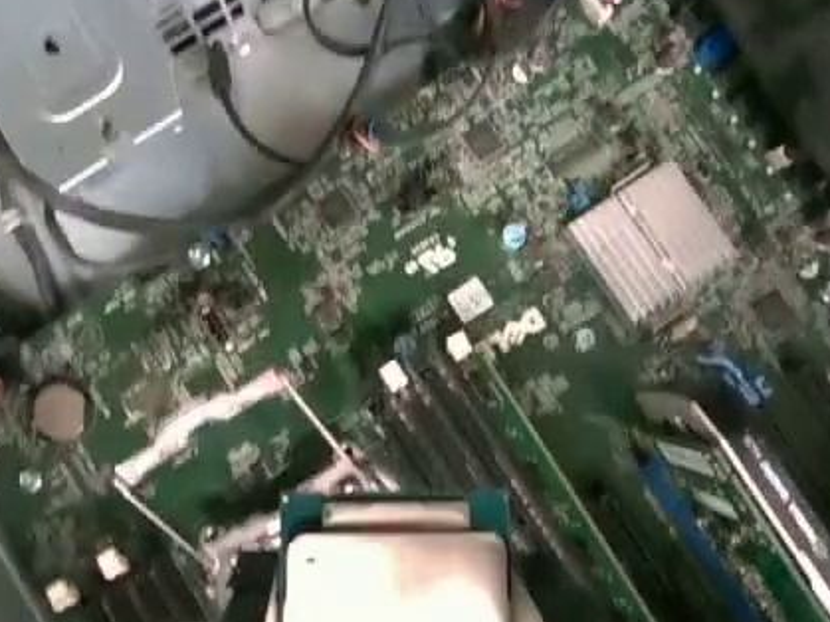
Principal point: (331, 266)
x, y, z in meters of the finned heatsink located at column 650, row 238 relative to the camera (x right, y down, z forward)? (0.111, -0.010, 0.272)
